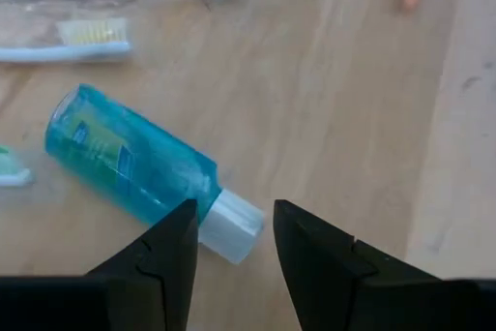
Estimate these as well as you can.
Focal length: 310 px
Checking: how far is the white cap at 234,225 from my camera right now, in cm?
11.3cm
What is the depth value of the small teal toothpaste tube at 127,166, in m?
0.118m
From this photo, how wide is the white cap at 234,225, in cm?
2.1cm
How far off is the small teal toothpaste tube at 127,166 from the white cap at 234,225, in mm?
46mm
